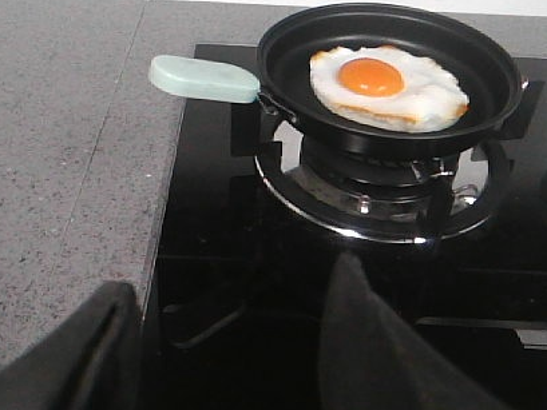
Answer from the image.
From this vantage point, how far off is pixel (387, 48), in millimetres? Looks like 457 millimetres.
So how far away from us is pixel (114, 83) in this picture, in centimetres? Roughly 55.3 centimetres from the viewpoint.
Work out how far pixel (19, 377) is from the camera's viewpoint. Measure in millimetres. Depth: 84 millimetres.
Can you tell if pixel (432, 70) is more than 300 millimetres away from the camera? Yep
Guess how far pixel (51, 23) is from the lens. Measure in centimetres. Depth: 62.9 centimetres.
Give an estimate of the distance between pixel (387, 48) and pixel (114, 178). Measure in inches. Looks like 8.3 inches.
